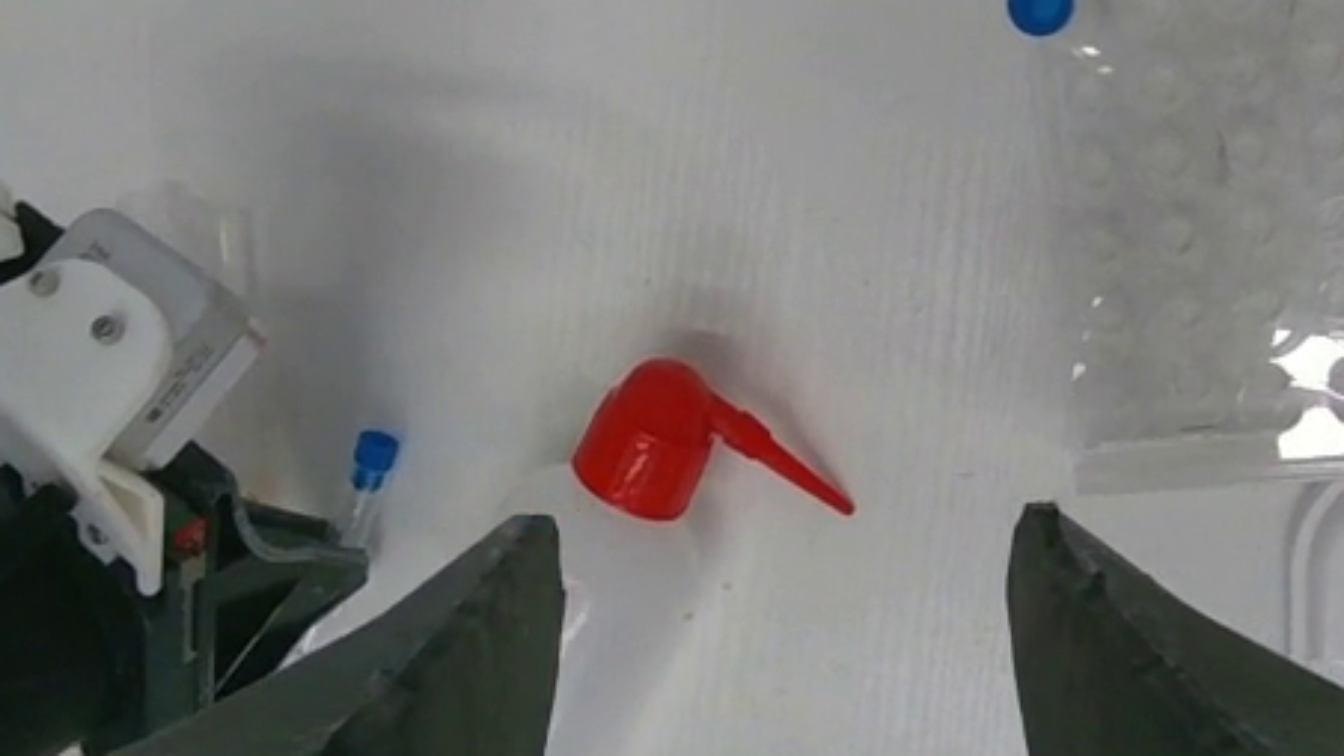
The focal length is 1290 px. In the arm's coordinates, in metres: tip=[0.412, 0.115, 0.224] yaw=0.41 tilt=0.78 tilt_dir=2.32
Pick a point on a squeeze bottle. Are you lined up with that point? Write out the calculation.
Squeeze bottle: pixel (614, 498)
Spot straight below the gripper: (1040, 332)
Error right in the picture ~ -0.104 m
Error up in the picture ~ -0.042 m
Picture right, in the arm's axes = (cos(yaw), sin(yaw)) = (cos(0.41), sin(0.41)) = (0.917, 0.399)
Picture up, in the arm's axes = (-sin(yaw), cos(yaw)) = (-0.399, 0.917)
Move = error right * picture right + error up * picture up = -0.104 * (0.917, 0.399) + (-0.042) * (-0.399, 0.917) = (-0.079, -0.080) m
Goal = tip + move = (0.412, 0.115) + (-0.079, -0.080) = (0.333, 0.035) m
Distance to move = sqrt((-0.079)**2 + (-0.080)**2) = 0.112 m
Lined up (within 0.02 m)? 0.112 >= 0.02, so no
